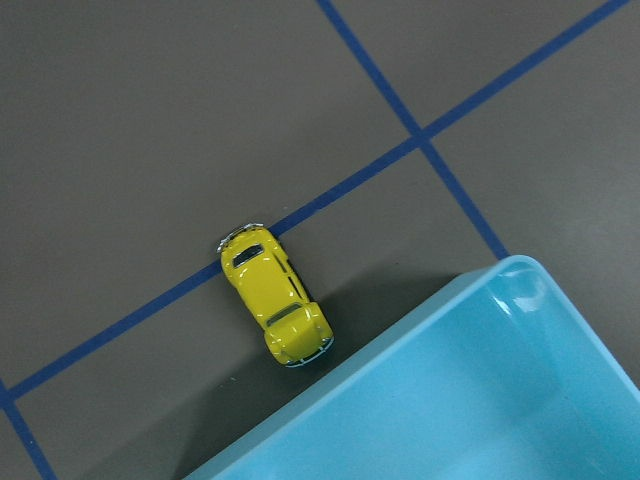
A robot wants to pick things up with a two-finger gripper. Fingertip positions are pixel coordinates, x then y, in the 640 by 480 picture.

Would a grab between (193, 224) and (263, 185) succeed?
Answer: No

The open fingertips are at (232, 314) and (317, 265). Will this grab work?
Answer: Yes

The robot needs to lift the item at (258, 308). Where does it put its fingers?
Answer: [[241, 314], [311, 270]]

